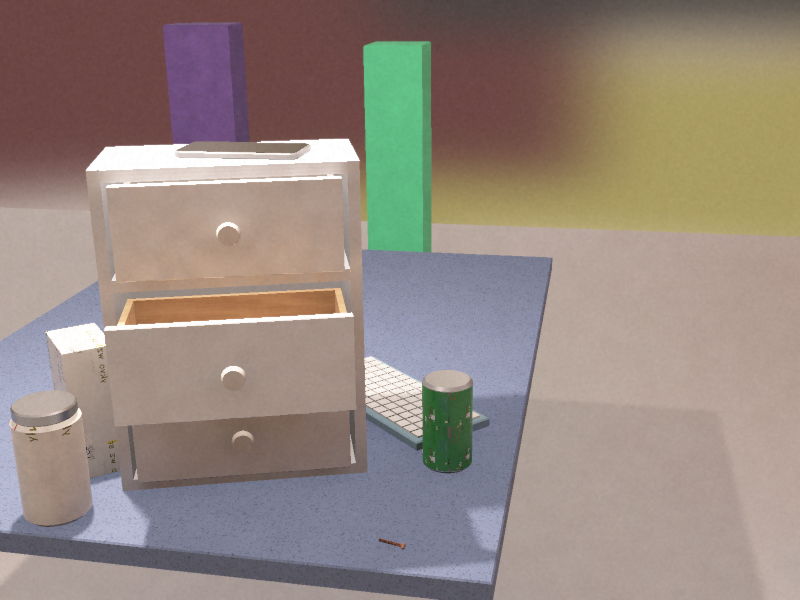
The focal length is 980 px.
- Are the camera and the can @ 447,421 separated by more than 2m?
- no
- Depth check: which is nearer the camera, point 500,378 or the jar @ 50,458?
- the jar @ 50,458
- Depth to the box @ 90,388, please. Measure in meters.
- 1.25m
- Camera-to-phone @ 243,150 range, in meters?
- 1.18m
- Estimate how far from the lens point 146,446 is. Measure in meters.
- 1.22m
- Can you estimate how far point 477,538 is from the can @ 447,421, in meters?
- 0.17m
